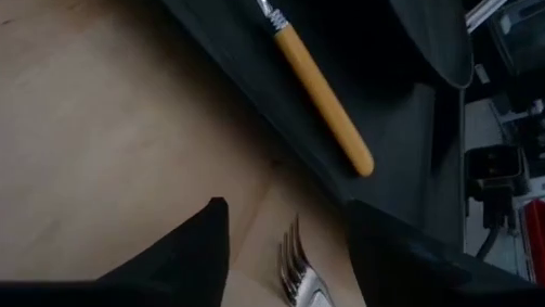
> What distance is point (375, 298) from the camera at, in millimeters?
85 millimeters.
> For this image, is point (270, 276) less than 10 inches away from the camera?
Yes.
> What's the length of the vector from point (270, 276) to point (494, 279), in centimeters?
11.0 centimeters.
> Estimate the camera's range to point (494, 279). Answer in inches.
2.4 inches.
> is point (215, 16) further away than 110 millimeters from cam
Yes.
